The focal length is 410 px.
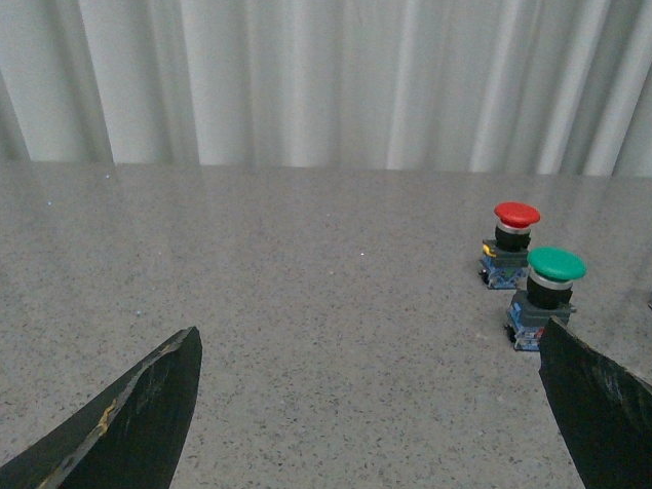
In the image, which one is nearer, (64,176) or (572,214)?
(572,214)

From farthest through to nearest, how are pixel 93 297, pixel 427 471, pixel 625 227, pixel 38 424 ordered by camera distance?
pixel 625 227
pixel 93 297
pixel 38 424
pixel 427 471

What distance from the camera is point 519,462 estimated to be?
0.767 ft

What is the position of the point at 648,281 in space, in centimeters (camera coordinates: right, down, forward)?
(32.2, 3.7, 40.5)

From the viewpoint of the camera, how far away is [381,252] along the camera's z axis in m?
0.447

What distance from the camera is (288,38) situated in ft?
2.000

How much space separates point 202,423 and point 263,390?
44 millimetres

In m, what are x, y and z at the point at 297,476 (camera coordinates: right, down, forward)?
(-0.016, 0.129, 0.225)

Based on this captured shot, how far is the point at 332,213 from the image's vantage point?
1.759ft

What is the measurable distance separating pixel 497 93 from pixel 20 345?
67.3 centimetres

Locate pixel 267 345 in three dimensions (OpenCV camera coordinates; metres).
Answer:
(-0.045, 0.078, 0.316)

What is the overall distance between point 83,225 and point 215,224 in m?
0.160

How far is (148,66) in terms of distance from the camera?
652 mm

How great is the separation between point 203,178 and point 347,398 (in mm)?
481

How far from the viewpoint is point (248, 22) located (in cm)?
61.8

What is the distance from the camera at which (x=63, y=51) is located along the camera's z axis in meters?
0.644

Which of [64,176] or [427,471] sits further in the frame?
[64,176]

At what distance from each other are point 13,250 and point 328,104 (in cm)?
46.7

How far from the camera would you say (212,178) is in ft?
2.144

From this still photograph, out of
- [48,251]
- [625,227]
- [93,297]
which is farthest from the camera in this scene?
[625,227]

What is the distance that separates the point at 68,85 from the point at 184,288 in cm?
50.2

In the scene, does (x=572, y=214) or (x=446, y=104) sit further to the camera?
(x=446, y=104)

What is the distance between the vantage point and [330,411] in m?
0.263
